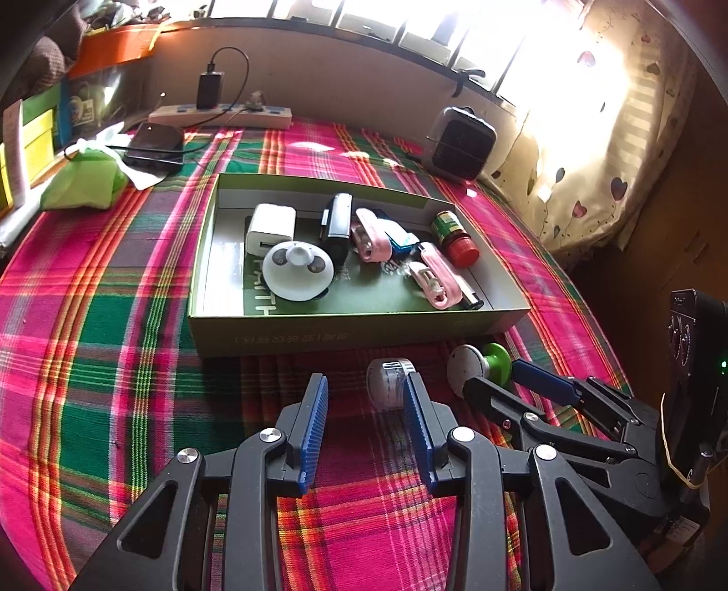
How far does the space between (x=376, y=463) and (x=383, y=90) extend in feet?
2.17

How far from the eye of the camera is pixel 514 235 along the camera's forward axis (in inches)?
15.99

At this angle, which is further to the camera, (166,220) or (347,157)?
(347,157)

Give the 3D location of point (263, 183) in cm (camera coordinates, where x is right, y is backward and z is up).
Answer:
(-8.3, -20.6, 10.4)

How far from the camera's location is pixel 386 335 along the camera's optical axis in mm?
163

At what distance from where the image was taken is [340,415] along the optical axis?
0.14 m

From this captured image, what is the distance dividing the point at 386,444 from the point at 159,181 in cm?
30.1

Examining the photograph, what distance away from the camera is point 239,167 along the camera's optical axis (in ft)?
0.84

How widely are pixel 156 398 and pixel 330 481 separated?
0.10 m

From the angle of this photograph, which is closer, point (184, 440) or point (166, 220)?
point (184, 440)

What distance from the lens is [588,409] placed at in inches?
5.18

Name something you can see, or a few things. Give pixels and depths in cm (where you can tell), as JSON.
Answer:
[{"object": "plaid-covered worktop", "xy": [114, 346]}, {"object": "shallow green cardboard box", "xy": [346, 332], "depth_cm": 14.7}]

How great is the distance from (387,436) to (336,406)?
0.03 meters

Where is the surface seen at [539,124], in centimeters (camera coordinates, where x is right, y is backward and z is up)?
(45.4, -49.6, 47.5)

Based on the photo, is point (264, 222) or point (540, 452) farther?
point (264, 222)

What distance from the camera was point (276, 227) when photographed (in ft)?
0.60

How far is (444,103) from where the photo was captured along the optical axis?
51.2 cm

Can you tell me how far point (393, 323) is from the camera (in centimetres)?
15.3
